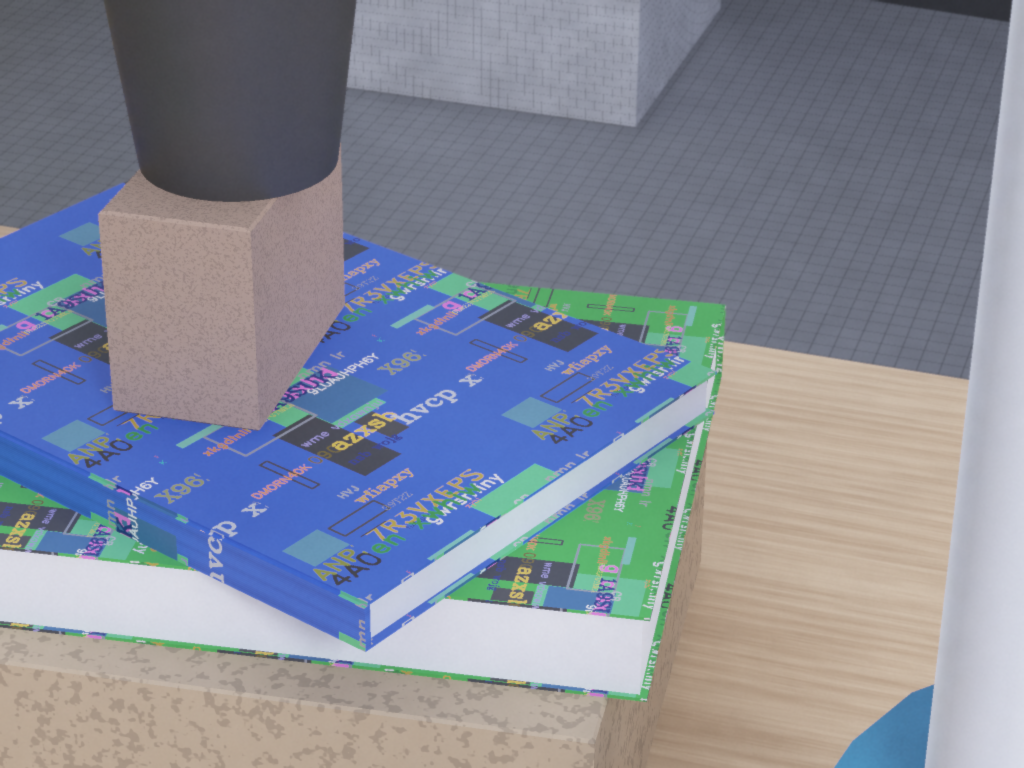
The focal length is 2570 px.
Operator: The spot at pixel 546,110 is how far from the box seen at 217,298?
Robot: My estimate is 2.79 metres.
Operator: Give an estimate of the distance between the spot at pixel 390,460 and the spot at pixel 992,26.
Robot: Straight line: 3.19 metres.
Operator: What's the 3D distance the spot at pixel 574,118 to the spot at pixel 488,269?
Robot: Around 0.45 metres, point to point.
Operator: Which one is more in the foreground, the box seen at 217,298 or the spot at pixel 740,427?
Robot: The box seen at 217,298 is nearer.
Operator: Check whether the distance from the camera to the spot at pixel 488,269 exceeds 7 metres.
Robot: No.
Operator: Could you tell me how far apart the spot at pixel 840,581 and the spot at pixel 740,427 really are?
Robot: ~0.10 metres
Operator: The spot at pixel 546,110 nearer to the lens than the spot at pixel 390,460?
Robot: No.
